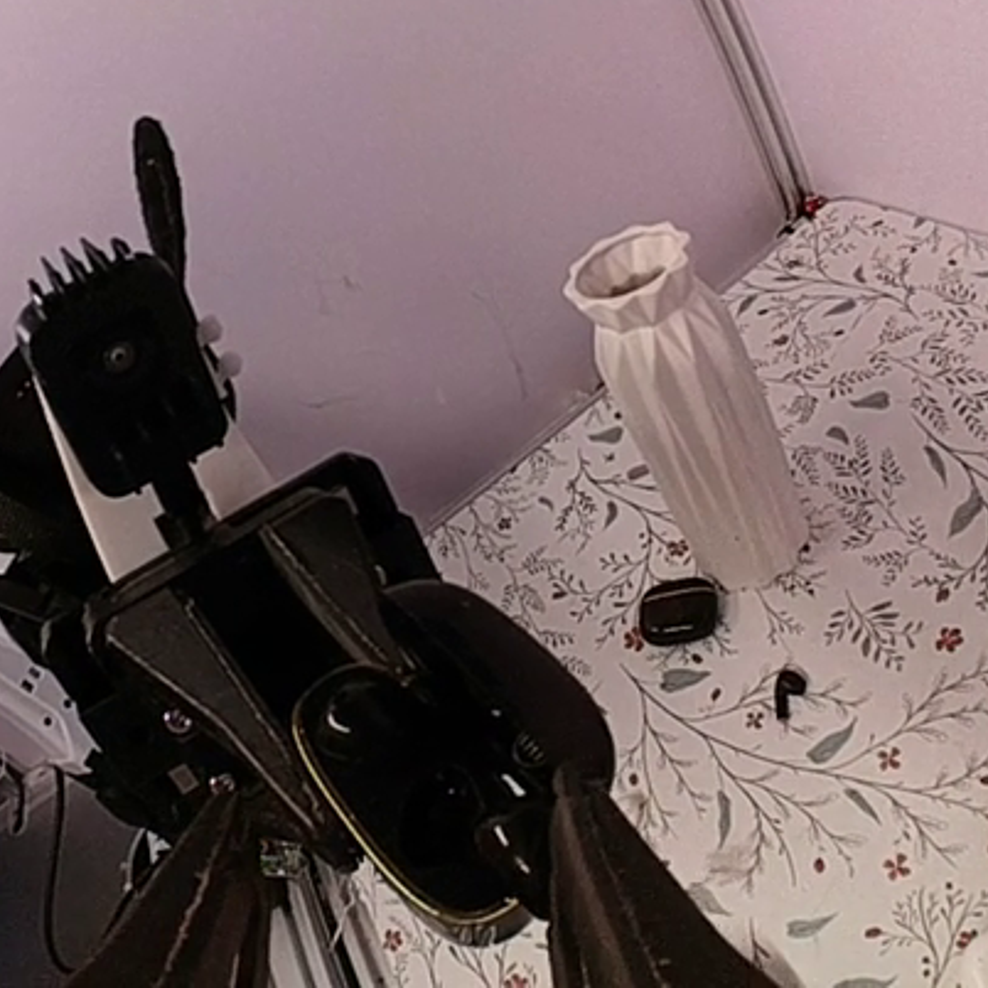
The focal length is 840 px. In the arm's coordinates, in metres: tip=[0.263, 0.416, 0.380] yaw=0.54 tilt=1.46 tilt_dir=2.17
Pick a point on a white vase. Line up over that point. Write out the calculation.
White vase: pixel (689, 436)
Where the gripper would land: (489, 882)
Offset right in the image ~ 0.055 m
Offset up in the image ~ 0.297 m
Image right, in the arm's axes = (cos(yaw), sin(yaw)) = (cos(0.54), sin(0.54)) = (0.858, 0.514)
Image up, in the arm's axes = (-sin(yaw), cos(yaw)) = (-0.514, 0.858)
Move = offset right * image right + offset up * image up = 0.055 * (0.858, 0.514) + 0.297 * (-0.514, 0.858) = (-0.105, 0.283) m
Goal = tip + move = (0.263, 0.416) + (-0.105, 0.283) = (0.158, 0.699) m
Distance to move = sqrt((-0.105)**2 + 0.283**2) = 0.302 m
Already lined up (within 0.02 m)? 0.302 >= 0.02, so no
